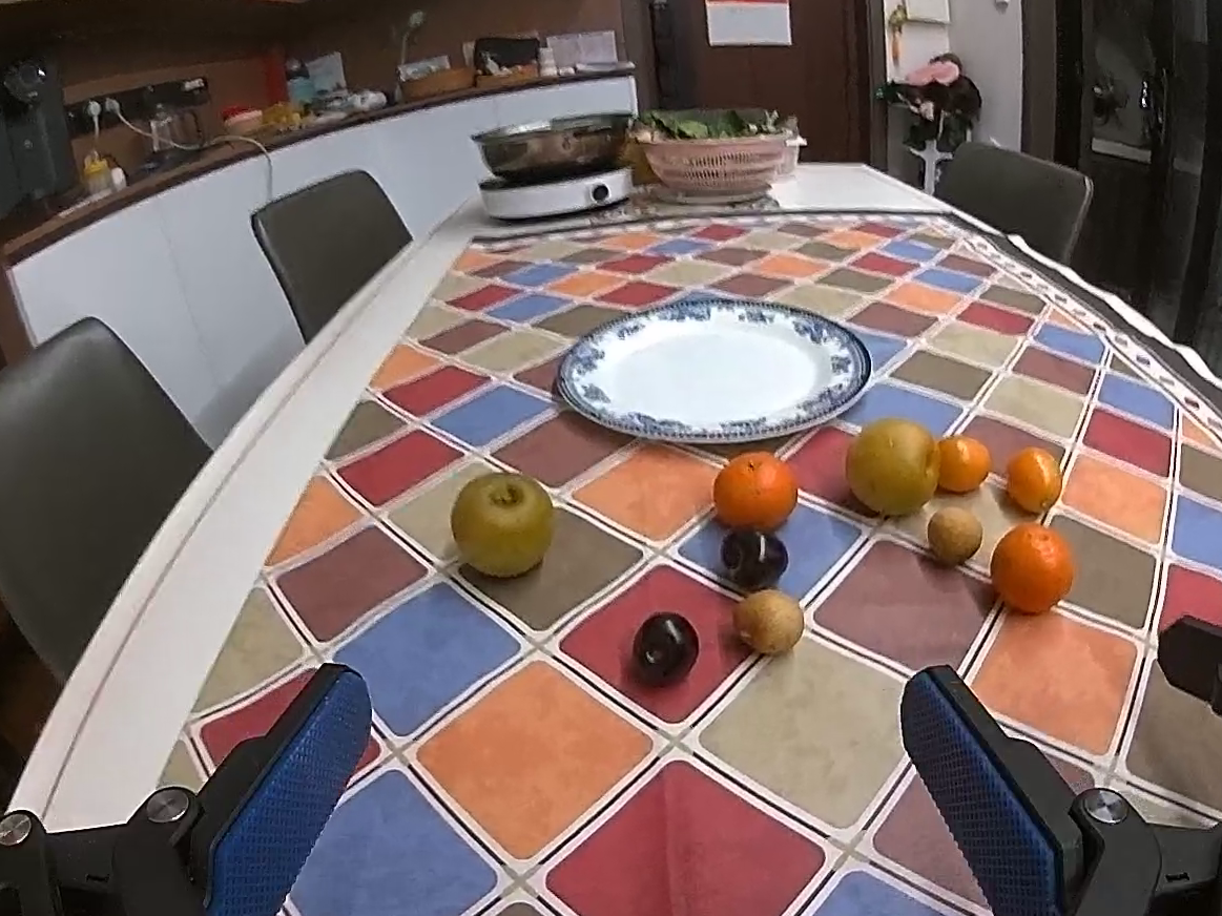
Q: quick check: the plate @ (x=692, y=368) or the green apple @ (x=499, y=515) closer to cam?
A: the green apple
Q: Between the pink basket @ (x=686, y=164) and the colourful diamond-patterned cloth @ (x=558, y=847), what's the distance?
A: roughly 89.9 cm
Q: To pick up the green apple @ (x=499, y=515), how wide is it across?
A: roughly 4.6 cm
Q: Which lies at a shorter distance from the camera: the colourful diamond-patterned cloth @ (x=558, y=847) or the pink basket @ (x=686, y=164)?
A: the colourful diamond-patterned cloth
